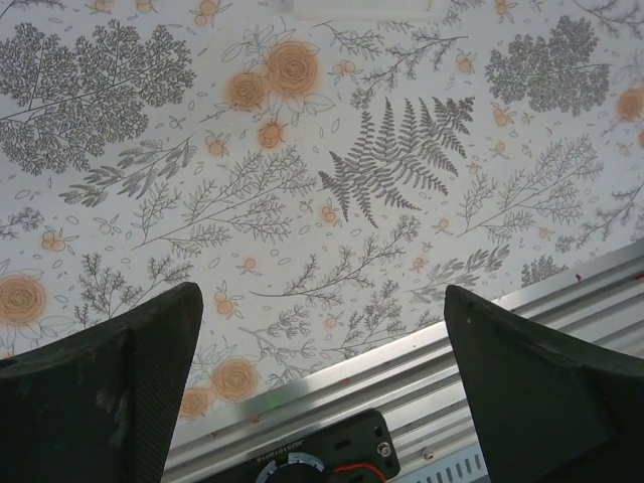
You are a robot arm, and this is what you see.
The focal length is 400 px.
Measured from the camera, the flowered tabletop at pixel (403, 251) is 357 millimeters away.
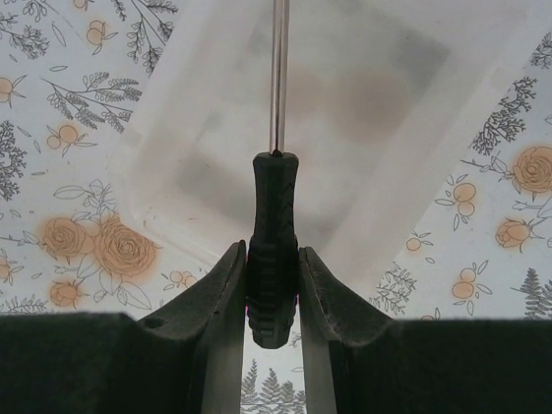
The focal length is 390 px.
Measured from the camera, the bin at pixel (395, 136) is 222 millimeters away.
